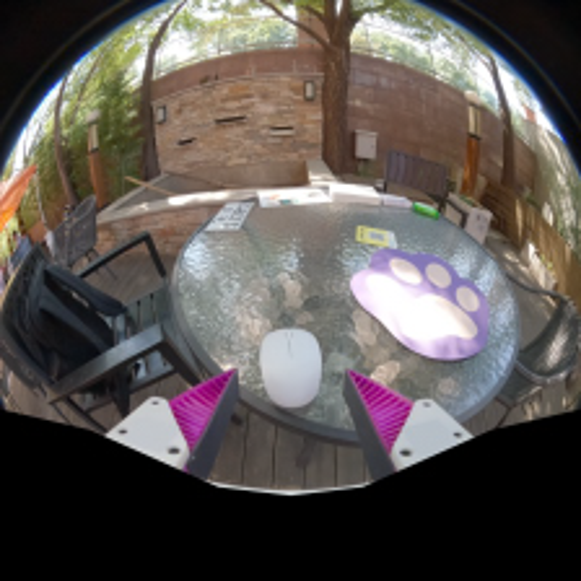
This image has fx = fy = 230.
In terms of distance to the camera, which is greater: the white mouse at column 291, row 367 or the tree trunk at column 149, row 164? tree trunk
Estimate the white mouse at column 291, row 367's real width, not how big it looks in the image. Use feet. 0.2
